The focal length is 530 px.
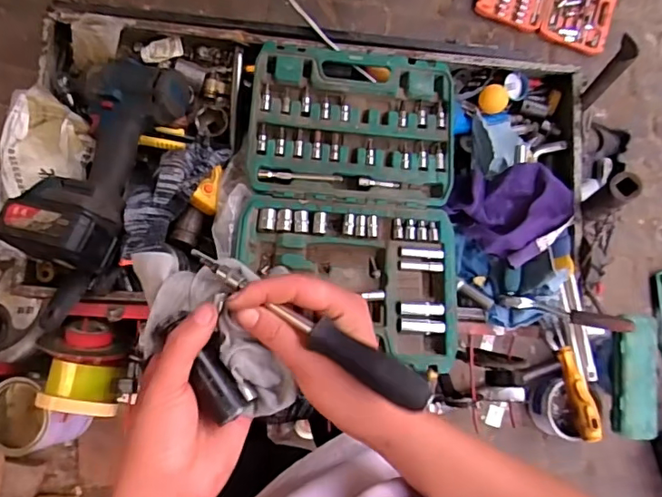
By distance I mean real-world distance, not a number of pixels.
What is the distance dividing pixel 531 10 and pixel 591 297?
3.301 feet

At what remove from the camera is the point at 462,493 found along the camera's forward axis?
1.161 ft

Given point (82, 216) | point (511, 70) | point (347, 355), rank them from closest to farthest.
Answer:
point (347, 355) → point (82, 216) → point (511, 70)

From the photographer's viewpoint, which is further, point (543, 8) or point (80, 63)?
point (543, 8)

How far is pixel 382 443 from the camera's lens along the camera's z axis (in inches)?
13.69

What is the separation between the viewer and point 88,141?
0.62 m

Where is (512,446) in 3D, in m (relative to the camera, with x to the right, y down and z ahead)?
(0.473, 0.516, 1.375)

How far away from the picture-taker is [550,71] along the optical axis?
0.69 m

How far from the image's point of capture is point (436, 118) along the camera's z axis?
656mm

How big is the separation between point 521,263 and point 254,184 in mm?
334

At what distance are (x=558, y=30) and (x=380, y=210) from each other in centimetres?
107.5

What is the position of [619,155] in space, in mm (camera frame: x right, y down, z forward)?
(755, -243, 1382)

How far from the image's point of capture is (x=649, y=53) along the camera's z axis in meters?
1.45

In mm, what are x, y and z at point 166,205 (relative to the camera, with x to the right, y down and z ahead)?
(-183, -48, 588)

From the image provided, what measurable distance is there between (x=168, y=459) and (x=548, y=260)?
0.49m

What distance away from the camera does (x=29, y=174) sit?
585 millimetres

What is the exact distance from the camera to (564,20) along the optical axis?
1388 mm

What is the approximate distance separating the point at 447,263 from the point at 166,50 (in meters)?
0.44

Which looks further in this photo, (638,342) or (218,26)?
(638,342)

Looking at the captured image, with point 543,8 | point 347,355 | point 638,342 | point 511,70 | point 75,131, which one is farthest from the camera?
point 543,8

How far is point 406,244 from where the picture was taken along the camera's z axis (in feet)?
2.02

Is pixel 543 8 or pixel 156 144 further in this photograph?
pixel 543 8

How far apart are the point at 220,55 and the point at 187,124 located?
0.11m
